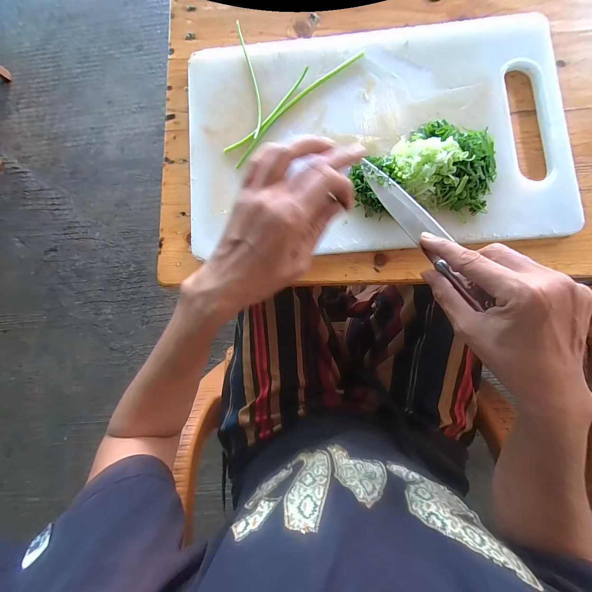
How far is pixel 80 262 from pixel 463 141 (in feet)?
3.725

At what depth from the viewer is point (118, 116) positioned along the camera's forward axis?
38.11 inches

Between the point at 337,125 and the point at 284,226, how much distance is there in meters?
0.185

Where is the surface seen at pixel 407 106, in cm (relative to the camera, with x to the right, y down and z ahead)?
(12.0, -20.4, 30.0)

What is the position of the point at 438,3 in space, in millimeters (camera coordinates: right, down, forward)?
(162, -334, 318)

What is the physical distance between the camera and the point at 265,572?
17.0cm

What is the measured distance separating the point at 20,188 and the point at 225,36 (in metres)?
1.081

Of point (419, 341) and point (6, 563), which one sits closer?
point (6, 563)

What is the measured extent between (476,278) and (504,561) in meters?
0.193

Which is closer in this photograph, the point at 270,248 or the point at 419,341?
the point at 270,248

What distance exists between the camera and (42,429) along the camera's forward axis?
89.4cm

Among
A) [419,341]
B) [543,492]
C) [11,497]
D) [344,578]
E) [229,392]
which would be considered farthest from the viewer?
[11,497]

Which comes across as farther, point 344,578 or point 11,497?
point 11,497

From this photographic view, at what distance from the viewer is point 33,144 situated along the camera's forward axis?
0.974 meters

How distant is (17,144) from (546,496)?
61.19 inches

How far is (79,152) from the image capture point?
946 mm

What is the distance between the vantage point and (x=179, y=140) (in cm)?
32.6

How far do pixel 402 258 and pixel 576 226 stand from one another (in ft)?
0.548

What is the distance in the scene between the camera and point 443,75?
11.74 inches

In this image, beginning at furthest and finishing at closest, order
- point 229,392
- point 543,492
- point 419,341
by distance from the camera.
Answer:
1. point 229,392
2. point 419,341
3. point 543,492

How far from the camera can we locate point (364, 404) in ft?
1.484

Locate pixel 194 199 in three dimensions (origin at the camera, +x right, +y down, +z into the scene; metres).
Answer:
(-0.110, -0.104, 0.302)

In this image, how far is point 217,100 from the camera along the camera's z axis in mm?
310
